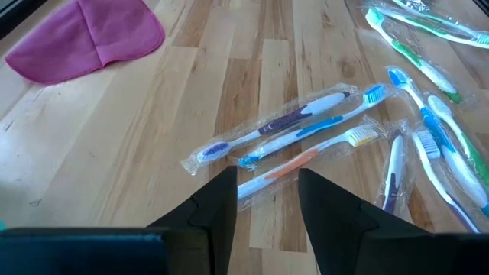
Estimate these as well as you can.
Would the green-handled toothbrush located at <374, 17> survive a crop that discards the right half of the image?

No.

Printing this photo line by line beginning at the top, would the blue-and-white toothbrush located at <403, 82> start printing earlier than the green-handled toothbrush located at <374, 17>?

No.

